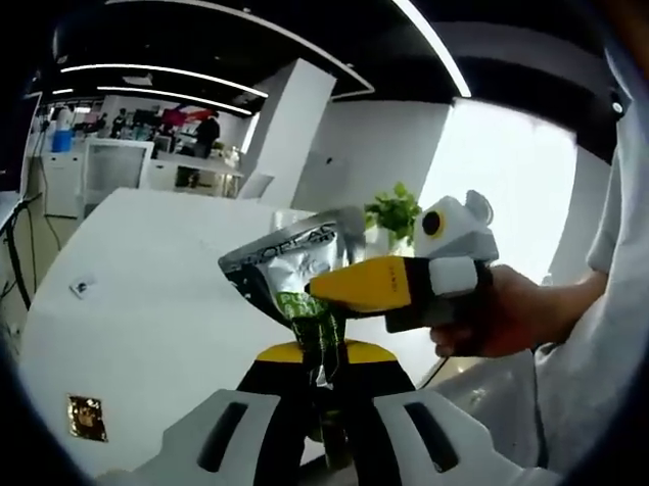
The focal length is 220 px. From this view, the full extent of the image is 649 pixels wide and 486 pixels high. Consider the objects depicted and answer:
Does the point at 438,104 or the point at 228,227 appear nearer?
the point at 228,227

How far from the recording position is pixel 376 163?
2909mm

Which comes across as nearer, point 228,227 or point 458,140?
point 228,227

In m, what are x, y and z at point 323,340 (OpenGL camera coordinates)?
(-0.001, -0.045, -0.093)

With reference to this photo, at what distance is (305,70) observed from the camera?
7.669 feet

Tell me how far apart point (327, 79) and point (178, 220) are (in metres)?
3.130

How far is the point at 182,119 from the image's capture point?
11.281ft

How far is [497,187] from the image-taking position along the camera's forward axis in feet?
5.805

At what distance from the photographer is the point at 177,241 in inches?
19.94

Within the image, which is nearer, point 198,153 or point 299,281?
point 299,281

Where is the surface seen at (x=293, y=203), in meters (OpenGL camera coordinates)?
(-0.579, 0.741, -4.022)

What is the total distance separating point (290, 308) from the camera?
0.099 metres

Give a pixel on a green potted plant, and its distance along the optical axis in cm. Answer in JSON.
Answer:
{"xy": [395, 210], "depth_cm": 104.2}

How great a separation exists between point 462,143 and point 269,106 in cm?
265.6

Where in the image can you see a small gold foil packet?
(87, 418)

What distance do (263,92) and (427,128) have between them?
13.004 feet

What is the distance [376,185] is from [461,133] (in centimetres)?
141.6

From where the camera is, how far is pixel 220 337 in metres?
0.299

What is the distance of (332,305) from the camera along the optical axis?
0.103 metres

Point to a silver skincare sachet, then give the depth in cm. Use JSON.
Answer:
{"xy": [292, 272], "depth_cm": 10.5}
